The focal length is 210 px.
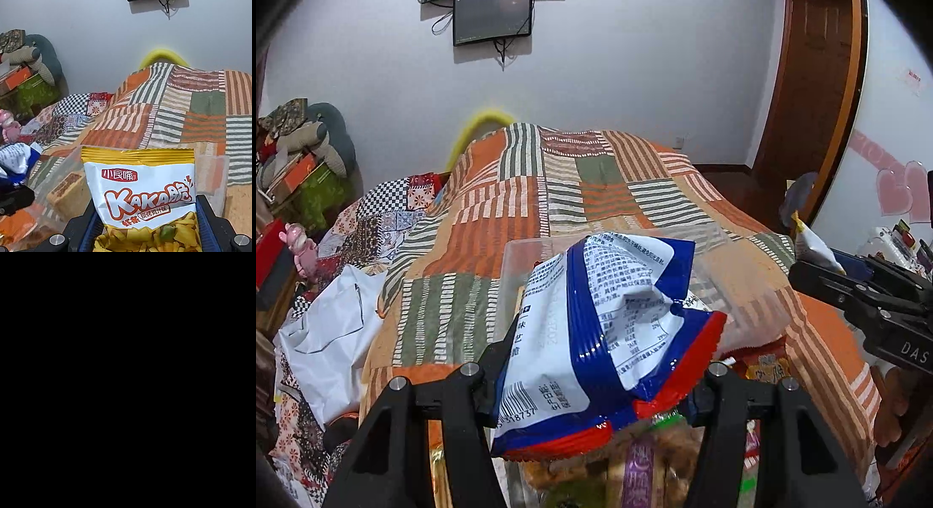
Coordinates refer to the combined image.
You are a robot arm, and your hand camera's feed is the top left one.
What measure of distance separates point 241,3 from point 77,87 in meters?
1.523

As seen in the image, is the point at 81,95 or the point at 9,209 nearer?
the point at 9,209

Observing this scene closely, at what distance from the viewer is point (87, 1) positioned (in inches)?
55.25

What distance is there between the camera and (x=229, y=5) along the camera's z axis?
1112mm

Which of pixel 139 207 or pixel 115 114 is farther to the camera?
pixel 115 114

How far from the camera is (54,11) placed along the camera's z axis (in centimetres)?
151.9

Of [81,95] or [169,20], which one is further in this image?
[169,20]

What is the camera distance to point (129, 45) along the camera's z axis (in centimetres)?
151.5

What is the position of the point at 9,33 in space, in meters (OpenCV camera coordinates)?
(-1.151, -0.927, 1.664)

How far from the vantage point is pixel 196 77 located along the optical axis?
2.283 feet

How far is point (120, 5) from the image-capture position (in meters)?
1.362

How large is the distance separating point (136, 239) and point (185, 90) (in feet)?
2.023

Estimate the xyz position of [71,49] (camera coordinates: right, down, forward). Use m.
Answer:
(-0.477, -0.663, 1.672)

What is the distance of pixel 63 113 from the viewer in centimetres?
112.3

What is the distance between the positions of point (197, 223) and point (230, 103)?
1.828 ft

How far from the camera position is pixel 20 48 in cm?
161.9

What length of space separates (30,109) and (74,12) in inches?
33.42

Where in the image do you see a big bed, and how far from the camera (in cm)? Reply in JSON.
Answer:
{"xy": [238, 141], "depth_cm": 43.5}
